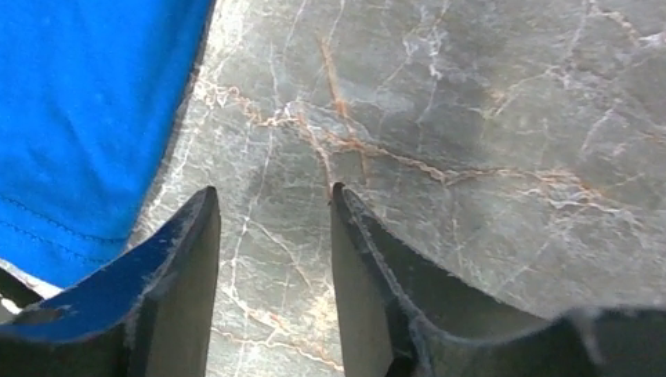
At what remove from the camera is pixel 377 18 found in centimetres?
14.9

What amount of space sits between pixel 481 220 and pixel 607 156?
3.4cm

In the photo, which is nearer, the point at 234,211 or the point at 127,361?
the point at 127,361

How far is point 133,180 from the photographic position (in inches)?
6.47

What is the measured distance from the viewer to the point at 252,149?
164 mm

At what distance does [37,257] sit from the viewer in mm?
168

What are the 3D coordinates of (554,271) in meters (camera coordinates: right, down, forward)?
(0.057, 0.021, 0.162)

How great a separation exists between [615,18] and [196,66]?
0.343 ft

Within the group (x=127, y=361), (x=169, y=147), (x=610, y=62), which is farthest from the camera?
(x=169, y=147)

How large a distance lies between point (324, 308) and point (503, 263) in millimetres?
51

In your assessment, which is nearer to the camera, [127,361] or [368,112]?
[127,361]

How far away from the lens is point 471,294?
0.087 metres

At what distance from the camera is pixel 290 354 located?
181 millimetres

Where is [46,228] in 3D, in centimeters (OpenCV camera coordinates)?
(-8.3, 1.2, 16.7)

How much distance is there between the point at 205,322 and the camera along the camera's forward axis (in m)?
0.121

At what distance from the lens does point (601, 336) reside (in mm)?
35

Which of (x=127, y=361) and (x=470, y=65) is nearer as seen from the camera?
(x=127, y=361)

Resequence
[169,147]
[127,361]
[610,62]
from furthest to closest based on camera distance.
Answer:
[169,147]
[610,62]
[127,361]

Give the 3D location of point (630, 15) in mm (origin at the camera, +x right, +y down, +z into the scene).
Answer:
(69, -40, 142)

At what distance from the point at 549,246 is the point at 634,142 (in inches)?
1.30

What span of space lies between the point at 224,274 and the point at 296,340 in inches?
1.13

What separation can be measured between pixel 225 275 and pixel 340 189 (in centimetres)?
4.9

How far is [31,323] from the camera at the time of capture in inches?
2.72
